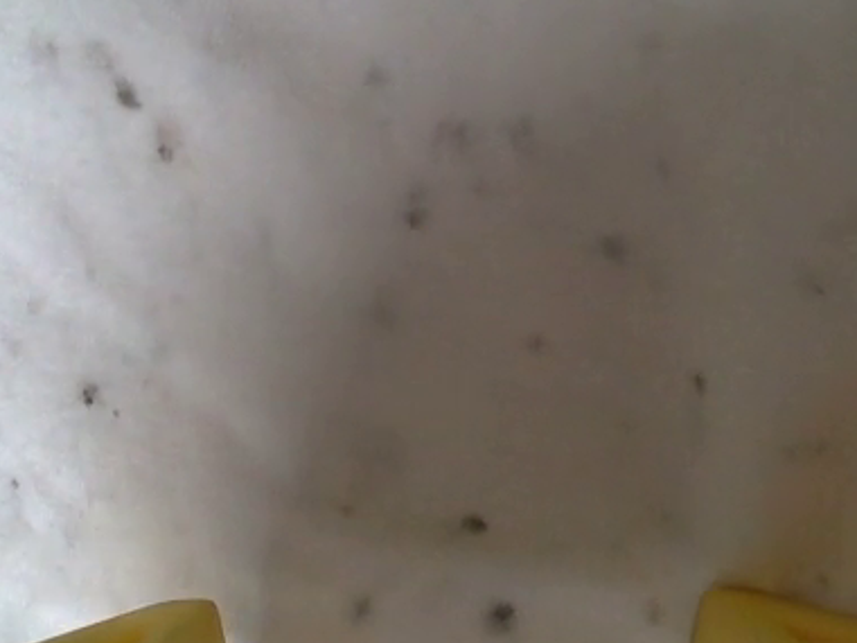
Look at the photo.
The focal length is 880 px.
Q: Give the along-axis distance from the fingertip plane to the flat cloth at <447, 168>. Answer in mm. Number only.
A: 9
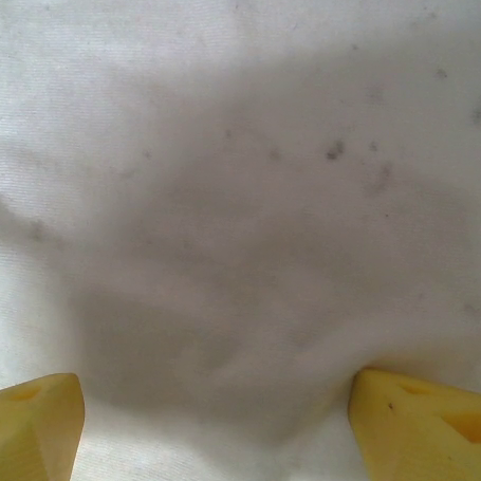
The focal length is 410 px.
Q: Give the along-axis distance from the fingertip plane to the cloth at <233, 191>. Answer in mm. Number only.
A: 22
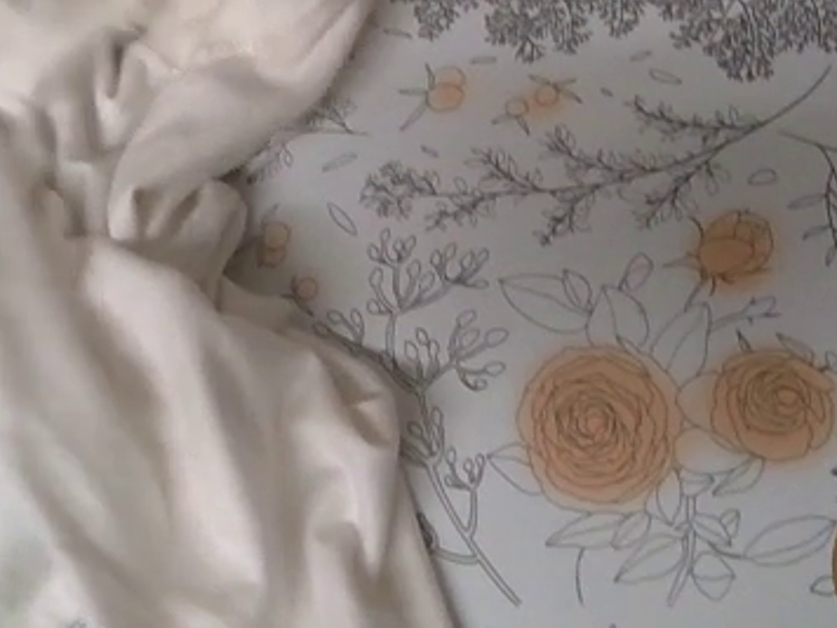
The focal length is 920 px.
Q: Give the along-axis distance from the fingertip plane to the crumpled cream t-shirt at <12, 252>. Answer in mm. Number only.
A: 158
